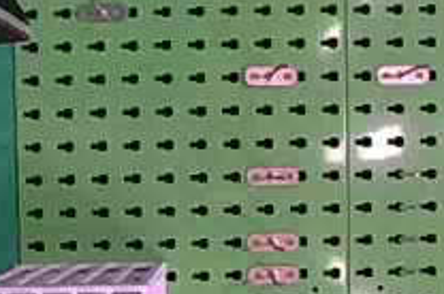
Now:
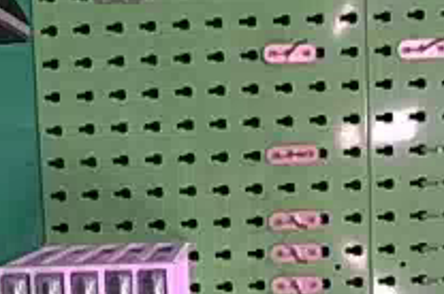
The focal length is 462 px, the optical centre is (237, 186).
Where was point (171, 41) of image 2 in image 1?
[153, 61]
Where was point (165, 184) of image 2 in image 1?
[143, 203]
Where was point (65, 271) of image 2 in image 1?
[37, 293]
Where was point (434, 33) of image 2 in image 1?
[412, 60]
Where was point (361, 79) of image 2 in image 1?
[341, 104]
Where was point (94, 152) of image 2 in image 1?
[73, 170]
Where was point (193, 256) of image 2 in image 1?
[170, 277]
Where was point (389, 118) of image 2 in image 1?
[368, 142]
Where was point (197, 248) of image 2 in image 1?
[174, 268]
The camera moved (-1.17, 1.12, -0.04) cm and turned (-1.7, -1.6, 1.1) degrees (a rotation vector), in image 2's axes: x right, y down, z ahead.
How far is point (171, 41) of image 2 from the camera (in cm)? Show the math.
In image 1: (153, 61)
Lens distortion: small
Without the rotation = (153, 61) rotated by (1.7, 1.6, -1.1) degrees = (163, 48)
Shift in x = 163 − 171 = -8 px, too small to triangulate
Estimated depth ≈ 68.4 cm
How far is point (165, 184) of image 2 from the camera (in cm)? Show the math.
In image 1: (143, 203)
Lens distortion: small
Without the rotation = (143, 203) rotated by (1.7, 1.6, -1.1) degrees = (157, 191)
Shift in x = 157 − 165 = -8 px, too small to triangulate
Estimated depth ≈ 69.7 cm
